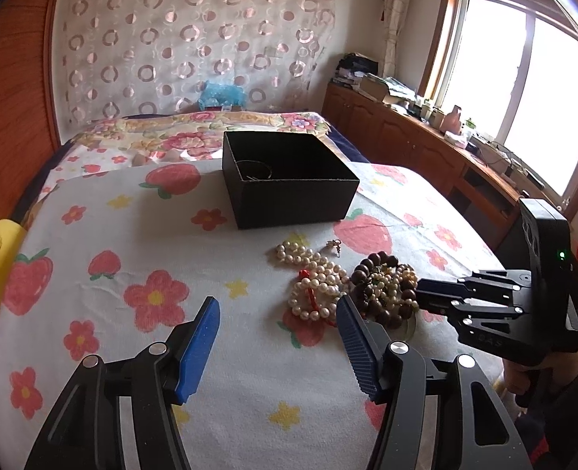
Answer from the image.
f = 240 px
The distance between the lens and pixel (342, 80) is 1.87 m.
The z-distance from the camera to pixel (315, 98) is 2.04 m.
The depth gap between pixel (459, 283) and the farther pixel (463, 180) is 0.88 m.
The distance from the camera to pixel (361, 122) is 1.74 m.
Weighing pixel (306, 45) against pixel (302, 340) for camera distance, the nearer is pixel (302, 340).
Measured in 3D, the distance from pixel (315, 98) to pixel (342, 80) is 0.32 m.
